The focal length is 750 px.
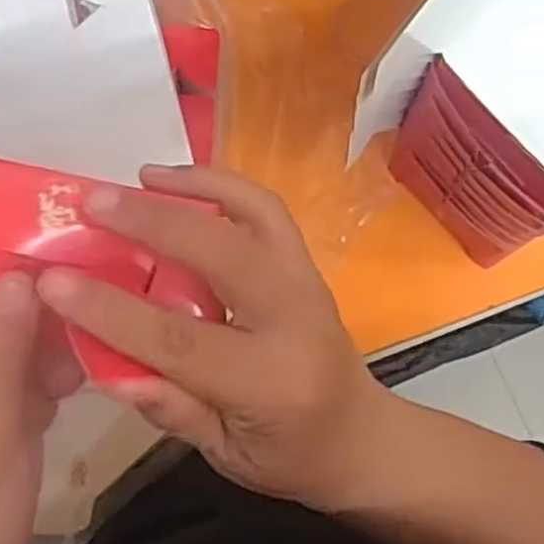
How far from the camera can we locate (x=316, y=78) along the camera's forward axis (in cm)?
58.6

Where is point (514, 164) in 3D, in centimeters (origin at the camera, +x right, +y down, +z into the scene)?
(13.9, -6.3, 43.1)

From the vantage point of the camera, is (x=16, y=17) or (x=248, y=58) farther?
(x=248, y=58)

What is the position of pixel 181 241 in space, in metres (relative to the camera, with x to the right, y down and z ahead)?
(-0.029, -0.010, 0.239)

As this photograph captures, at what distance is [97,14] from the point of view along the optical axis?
52.2 cm

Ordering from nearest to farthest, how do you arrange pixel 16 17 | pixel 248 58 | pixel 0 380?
1. pixel 0 380
2. pixel 16 17
3. pixel 248 58

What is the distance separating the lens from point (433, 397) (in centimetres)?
136.9

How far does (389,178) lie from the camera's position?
596mm

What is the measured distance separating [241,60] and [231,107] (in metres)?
0.040

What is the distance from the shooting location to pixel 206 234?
24.1 centimetres

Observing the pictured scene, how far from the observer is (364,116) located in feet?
1.426

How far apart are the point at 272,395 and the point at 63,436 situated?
26.8 centimetres

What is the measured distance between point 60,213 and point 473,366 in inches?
47.16

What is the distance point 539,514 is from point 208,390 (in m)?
0.163

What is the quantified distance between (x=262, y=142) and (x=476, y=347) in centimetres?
76.1

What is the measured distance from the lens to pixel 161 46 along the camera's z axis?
20.42 inches

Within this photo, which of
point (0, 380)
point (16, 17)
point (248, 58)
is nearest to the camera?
point (0, 380)

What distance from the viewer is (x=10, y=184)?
0.239 metres

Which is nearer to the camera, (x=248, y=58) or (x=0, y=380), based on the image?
(x=0, y=380)

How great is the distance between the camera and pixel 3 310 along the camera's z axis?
234 millimetres

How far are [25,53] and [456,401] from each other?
1043 millimetres

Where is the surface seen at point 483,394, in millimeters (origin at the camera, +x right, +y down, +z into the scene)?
(363, 205, 1352)
